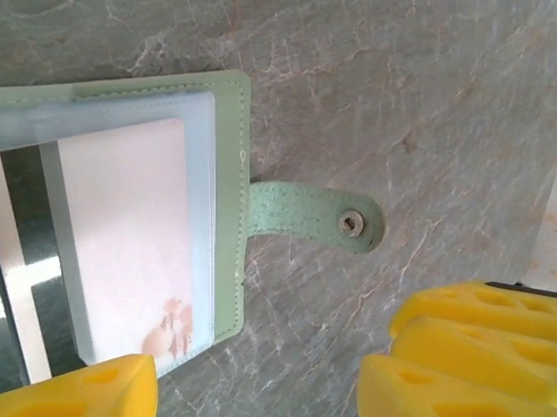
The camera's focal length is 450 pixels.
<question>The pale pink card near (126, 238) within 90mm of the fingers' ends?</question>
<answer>yep</answer>
